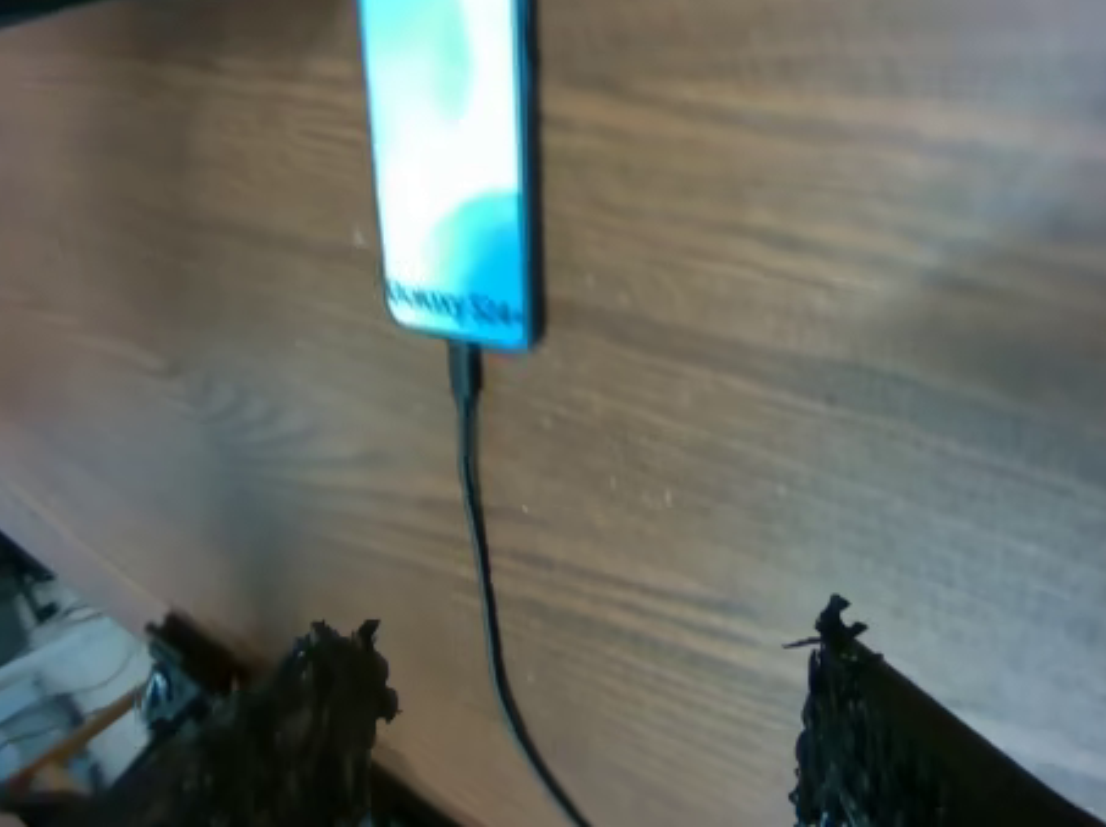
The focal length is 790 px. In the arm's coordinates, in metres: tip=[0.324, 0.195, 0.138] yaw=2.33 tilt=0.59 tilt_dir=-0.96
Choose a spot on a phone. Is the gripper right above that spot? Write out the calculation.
Phone: at (448, 132)
Spot straight below the gripper: (912, 359)
Gap right in the image ≈ -0.161 m
Gap up in the image ≈ 0.055 m
Image right, in the arm's axes = (cos(yaw), sin(yaw)) = (cos(2.33), sin(2.33)) = (-0.688, 0.725)
Image up, in the arm's axes = (-sin(yaw), cos(yaw)) = (-0.725, -0.688)
Move = gap right × image right + gap up × image up = -0.161 × (-0.688, 0.725) + 0.055 × (-0.725, -0.688) = (0.071, -0.155) m
Target = tip + move = (0.324, 0.195) + (0.071, -0.155) = (0.395, 0.040) m
Length of the move = √(0.071² + (-0.155)²) = 0.170 m
Lined up (within 0.02 m)? 0.170 ≥ 0.02, so no
